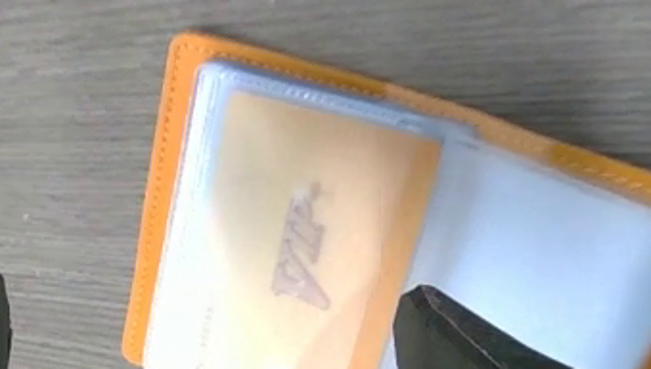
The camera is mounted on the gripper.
**Question:** What's the distance to the surface at column 144, row 358 from the camera position in centimeters? Leave out the unit.
**Answer:** 23.7

**Question:** How far from the camera would you say the surface at column 404, row 329 is in centimeters? Leave out the unit.
**Answer:** 14.6

**Question:** More than 40 cm between the camera and the surface at column 456, row 83? (yes/no)
**Answer:** no

**Question:** Estimate how far from the lens the surface at column 569, row 35 is. [centimeters] Leave out the unit.
**Answer:** 19.4

**Question:** Please give distance of the surface at column 259, row 280 from the surface at column 569, row 35. [centimeters] Leave out the unit.
**Answer:** 9.5

